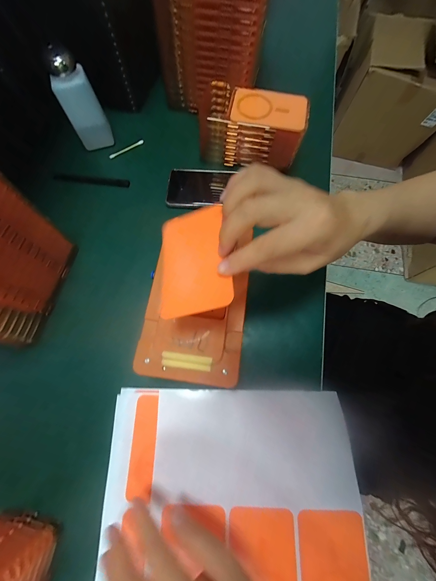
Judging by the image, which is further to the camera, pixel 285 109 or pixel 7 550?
pixel 285 109

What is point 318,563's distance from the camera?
0.779ft

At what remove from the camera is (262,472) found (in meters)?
0.258

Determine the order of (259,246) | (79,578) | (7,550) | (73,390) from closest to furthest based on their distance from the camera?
(259,246), (7,550), (79,578), (73,390)

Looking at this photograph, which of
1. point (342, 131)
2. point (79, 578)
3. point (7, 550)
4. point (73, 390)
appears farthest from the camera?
point (342, 131)

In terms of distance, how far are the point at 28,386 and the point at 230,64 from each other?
64.3 centimetres

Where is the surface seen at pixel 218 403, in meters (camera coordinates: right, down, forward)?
(0.000, 0.141, 0.282)

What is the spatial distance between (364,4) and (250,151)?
6.307ft

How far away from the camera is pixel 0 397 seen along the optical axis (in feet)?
1.201

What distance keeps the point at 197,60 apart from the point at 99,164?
0.241 meters

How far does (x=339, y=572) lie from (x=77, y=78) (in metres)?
0.710

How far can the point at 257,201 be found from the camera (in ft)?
0.534

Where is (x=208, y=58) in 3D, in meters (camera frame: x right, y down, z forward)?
(-0.016, -0.381, 0.371)

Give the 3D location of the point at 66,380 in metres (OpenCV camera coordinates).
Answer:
(-0.285, 0.168, 0.423)

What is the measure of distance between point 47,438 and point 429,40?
1.963 m

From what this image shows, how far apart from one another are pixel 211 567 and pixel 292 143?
49.9cm

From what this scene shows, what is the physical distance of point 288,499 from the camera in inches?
9.81

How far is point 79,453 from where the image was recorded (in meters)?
0.358

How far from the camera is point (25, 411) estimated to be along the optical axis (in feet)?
1.194

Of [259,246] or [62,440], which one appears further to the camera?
[62,440]

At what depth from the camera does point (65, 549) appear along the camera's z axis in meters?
0.270

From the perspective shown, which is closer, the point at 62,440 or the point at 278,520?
the point at 278,520

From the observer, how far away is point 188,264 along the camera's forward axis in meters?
0.216
